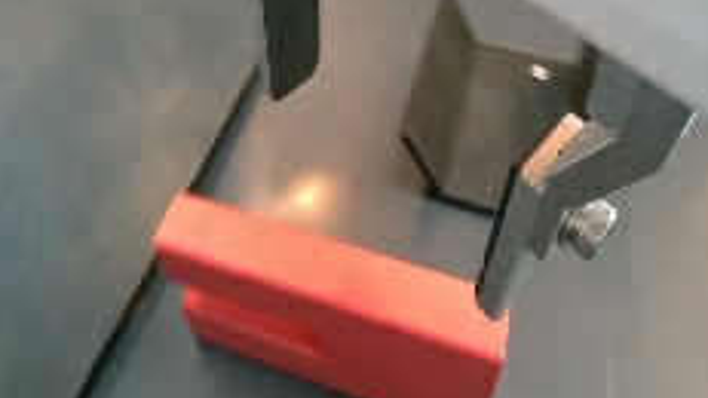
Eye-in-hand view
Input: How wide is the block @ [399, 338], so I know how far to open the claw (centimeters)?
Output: My estimate is 6.4cm.
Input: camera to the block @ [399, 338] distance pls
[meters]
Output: I'd say 0.190m.
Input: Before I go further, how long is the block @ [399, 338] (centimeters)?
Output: About 14.7cm, I think.
